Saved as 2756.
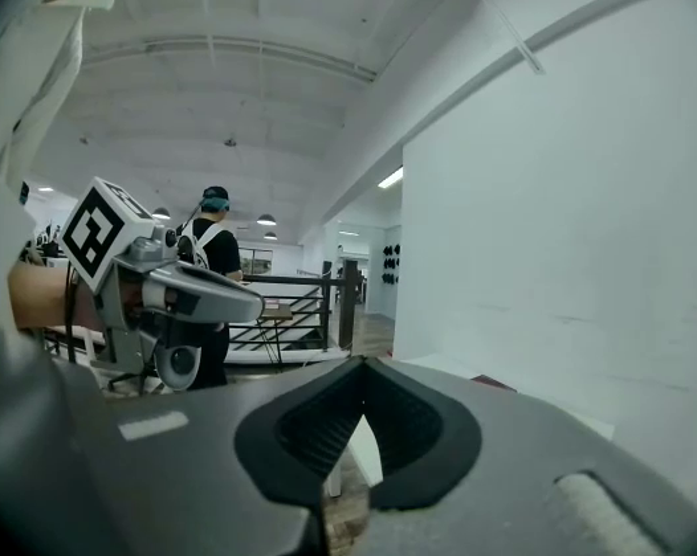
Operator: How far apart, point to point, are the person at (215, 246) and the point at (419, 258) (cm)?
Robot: About 125.9 centimetres
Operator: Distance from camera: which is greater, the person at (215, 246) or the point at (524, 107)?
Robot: The person at (215, 246)
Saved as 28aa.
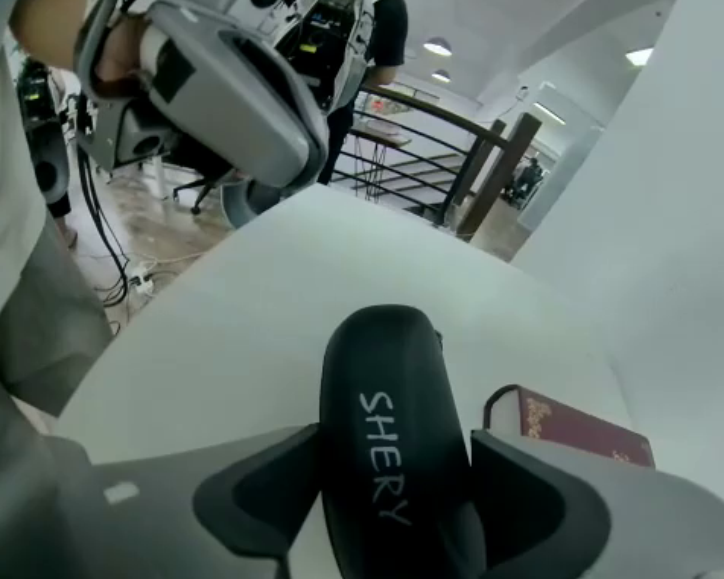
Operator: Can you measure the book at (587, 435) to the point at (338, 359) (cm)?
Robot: About 20.4 centimetres
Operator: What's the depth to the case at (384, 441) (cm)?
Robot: About 8.6 centimetres
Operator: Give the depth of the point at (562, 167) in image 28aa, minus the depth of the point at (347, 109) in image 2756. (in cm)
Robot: 49.7 centimetres
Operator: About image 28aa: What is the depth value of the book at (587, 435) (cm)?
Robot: About 10.6 centimetres
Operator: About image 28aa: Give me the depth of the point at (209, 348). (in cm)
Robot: About 15.7 centimetres
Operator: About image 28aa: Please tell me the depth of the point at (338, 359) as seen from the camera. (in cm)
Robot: About 10.9 centimetres
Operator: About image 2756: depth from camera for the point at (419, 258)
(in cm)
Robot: About 110.0 centimetres
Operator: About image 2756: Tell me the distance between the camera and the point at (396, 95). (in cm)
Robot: About 119.6 centimetres
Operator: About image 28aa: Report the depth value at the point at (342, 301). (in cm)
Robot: About 22.1 centimetres
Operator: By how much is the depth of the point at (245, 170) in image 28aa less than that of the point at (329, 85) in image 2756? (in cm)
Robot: 179.7 centimetres
